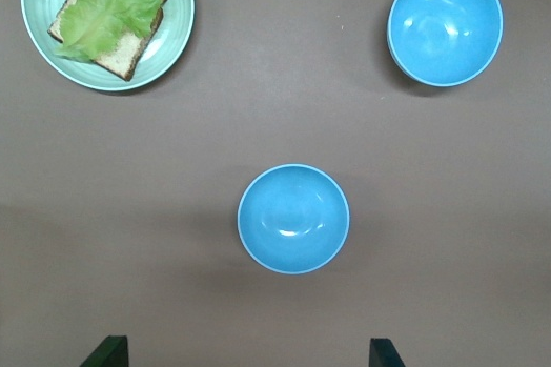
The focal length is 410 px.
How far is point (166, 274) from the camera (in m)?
0.546
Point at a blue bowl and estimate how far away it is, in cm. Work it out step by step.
Position in the image: (445, 20)
Opposite edges: (393, 8), (498, 43)
Apparent size = sqrt((498 - 393)^2 + (43 - 8)^2) = 111 px
Actual size ≈ 13.0 cm
Distance = focal length * actual size / apparent size = 410 * 13.0 / 111 = 48.0 cm
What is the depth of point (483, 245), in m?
0.554
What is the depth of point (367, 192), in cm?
53.8
